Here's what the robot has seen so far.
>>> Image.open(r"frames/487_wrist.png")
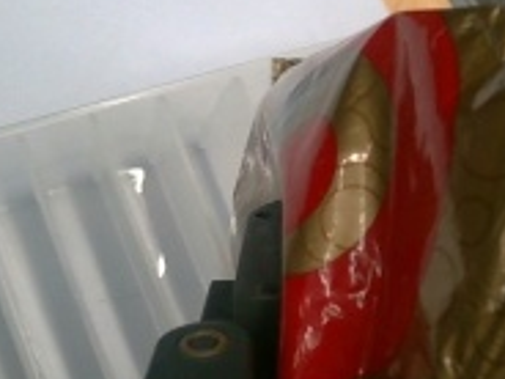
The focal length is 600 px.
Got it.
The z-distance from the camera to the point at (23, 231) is 25.9 centimeters.
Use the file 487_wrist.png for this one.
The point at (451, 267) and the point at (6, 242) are 23.1 centimeters apart.
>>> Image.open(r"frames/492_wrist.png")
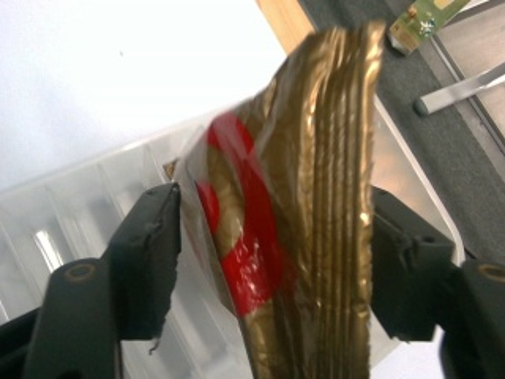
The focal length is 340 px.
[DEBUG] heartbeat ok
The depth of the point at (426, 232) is 7.6 centimeters.
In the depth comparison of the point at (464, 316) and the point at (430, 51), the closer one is the point at (464, 316).
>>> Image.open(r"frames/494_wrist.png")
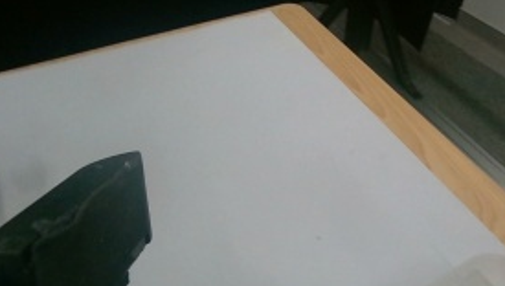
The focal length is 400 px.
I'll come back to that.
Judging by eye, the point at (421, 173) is 36.0 centimeters from the camera.
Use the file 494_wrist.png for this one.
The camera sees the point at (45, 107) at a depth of 46.1 centimeters.
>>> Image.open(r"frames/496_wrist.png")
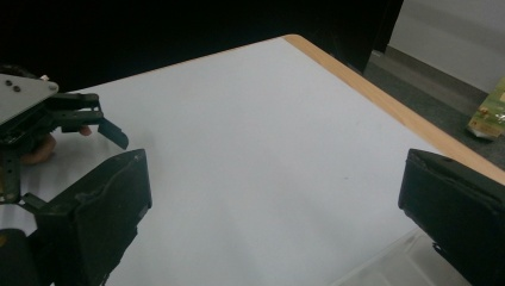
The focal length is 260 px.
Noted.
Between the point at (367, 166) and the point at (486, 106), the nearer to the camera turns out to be the point at (367, 166).
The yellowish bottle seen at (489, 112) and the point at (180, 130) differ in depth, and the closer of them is the point at (180, 130).
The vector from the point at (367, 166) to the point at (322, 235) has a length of 11.1 centimeters.
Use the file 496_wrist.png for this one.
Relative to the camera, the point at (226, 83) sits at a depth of 44.8 centimeters.
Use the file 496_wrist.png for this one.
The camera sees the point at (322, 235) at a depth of 26.1 centimeters.
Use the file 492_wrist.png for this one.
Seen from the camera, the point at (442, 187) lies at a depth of 115.9 centimeters.
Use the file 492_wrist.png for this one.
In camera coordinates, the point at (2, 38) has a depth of 22.1 centimeters.
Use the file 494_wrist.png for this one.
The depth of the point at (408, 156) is 37.5 centimeters.
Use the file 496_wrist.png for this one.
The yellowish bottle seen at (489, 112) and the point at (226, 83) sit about 122.6 centimeters from each other.
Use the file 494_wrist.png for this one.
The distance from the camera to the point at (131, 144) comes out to 41.4 centimeters.
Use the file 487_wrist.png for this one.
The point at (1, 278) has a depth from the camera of 25.1 centimeters.
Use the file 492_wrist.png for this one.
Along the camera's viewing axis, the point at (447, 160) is 119.7 centimeters out.
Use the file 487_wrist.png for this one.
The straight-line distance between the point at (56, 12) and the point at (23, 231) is 10.7 centimeters.
